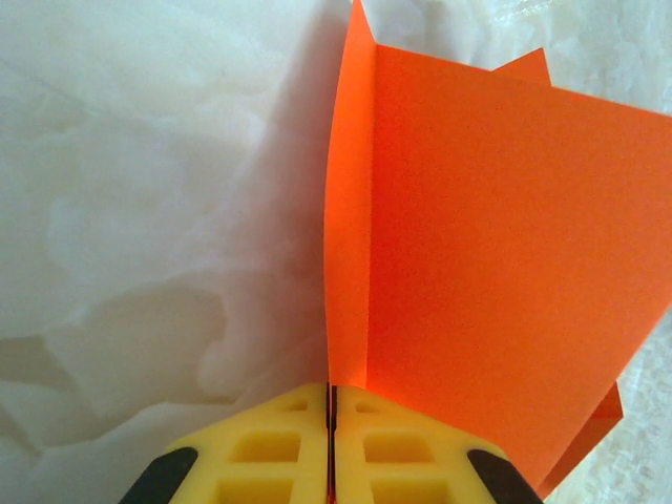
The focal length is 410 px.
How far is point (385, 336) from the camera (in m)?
0.106
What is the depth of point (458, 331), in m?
0.100
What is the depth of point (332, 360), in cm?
9.6
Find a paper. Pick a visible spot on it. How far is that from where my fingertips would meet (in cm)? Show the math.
Where the fingertips would meet: pixel (332, 406), depth: about 9.4 cm
Paper: pixel (521, 228), depth: about 9.1 cm
Forward = object depth - fingertip depth = 9.1 - 9.4 = -0.3 cm
Right of the fingertips: about 4.2 cm
Down from the fingertips: about -4.0 cm
Total distance = sqrt(forward^2 + right^2 + down^2) = sqrt((-0.3)^2 + 4.2^2 + (-4.0)^2) = 5.8 cm
